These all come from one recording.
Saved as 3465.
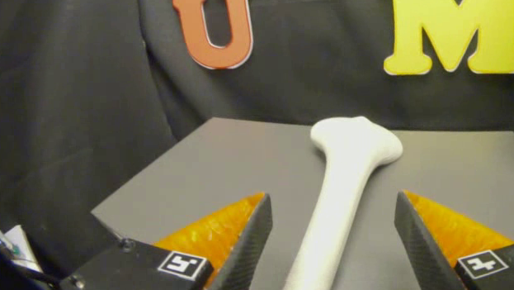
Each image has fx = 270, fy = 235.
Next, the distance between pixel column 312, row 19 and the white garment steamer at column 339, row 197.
52.1 cm
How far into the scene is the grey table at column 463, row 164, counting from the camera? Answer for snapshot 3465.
26.1 cm
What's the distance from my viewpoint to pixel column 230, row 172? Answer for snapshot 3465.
36.0 cm
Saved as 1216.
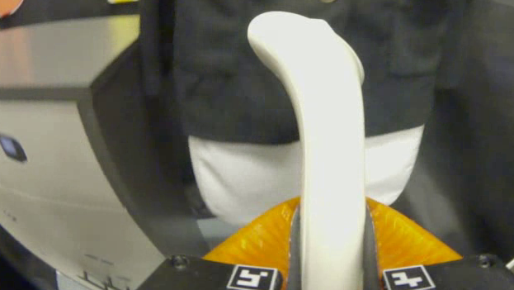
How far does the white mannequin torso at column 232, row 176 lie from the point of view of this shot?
36.1 cm
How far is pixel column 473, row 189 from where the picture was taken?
56.3 cm
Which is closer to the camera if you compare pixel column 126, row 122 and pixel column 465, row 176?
pixel column 126, row 122
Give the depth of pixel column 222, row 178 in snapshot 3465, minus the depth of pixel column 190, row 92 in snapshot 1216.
5.6 cm
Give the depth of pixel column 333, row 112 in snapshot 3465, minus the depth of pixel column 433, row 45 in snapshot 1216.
40.5 cm
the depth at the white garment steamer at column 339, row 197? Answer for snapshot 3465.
21.9 cm
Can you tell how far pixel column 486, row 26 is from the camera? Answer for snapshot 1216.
37.9 cm
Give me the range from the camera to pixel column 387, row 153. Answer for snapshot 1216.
35.8 cm
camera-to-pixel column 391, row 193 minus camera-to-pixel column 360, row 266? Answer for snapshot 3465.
6.8 cm
